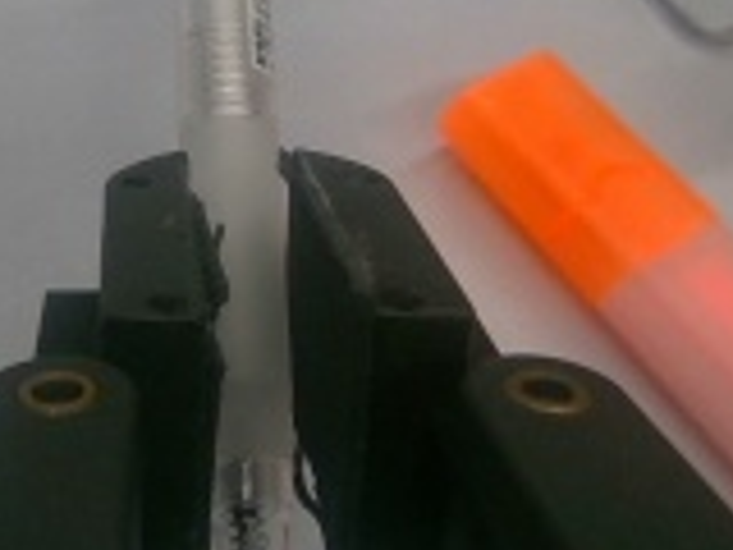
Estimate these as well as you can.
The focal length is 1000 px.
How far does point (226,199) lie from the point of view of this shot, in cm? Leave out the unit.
10.9
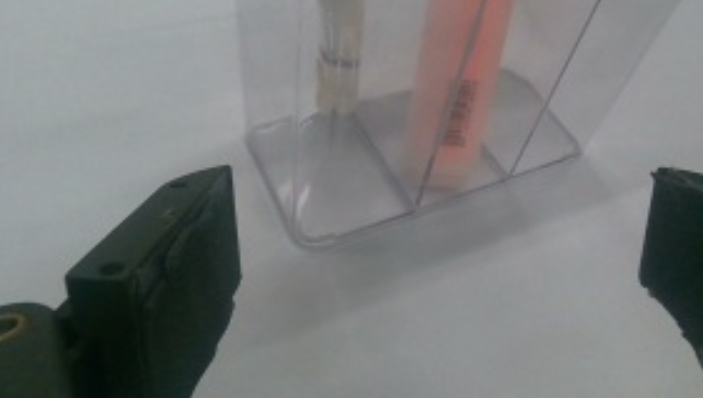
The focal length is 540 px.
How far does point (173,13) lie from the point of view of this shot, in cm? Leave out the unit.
24.6
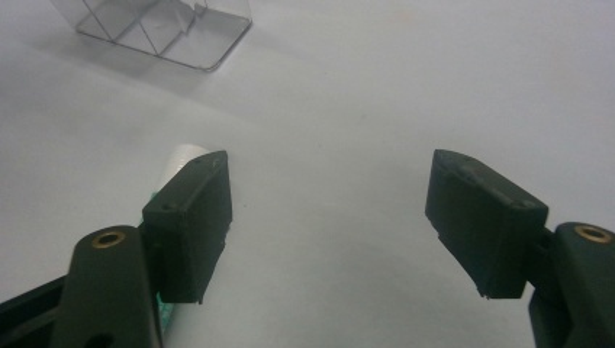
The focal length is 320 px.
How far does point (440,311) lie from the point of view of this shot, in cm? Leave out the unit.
13.0
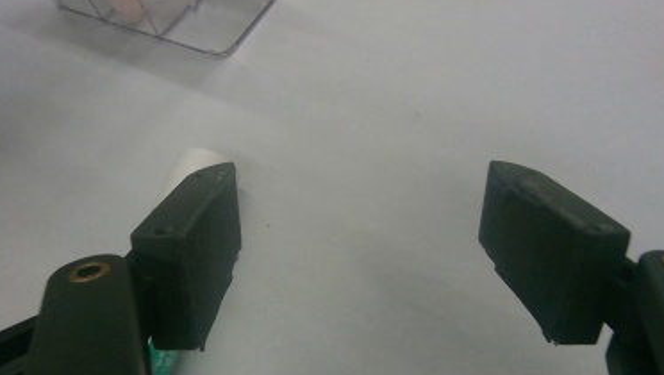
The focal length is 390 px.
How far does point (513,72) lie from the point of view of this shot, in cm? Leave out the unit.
18.6
